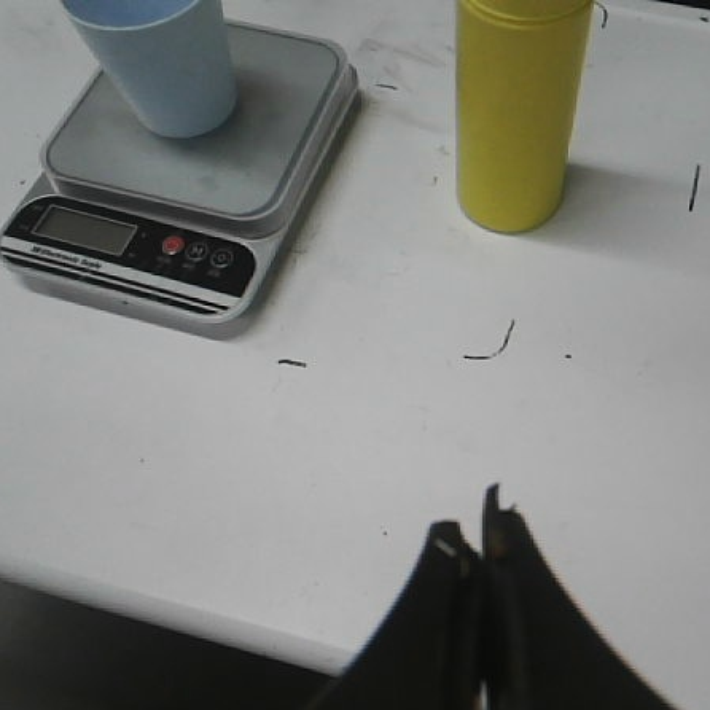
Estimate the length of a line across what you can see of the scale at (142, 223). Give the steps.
Physical span ≈ 14.9 cm
Opposite edges: (70, 108), (297, 224)
Apparent span = √((297 − 70)² + (224 − 108)²) = 255 px
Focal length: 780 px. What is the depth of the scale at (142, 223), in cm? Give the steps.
Depth = focal length × physical span / apparent span = 780 × 14.9 / 255 = 45.6 cm
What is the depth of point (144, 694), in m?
0.909
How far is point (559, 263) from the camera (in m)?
0.451
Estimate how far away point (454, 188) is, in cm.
47.7
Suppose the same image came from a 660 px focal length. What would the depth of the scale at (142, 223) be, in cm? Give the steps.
Depth = focal length × physical span / apparent span = 660 × 14.9 / 255 = 38.6 cm
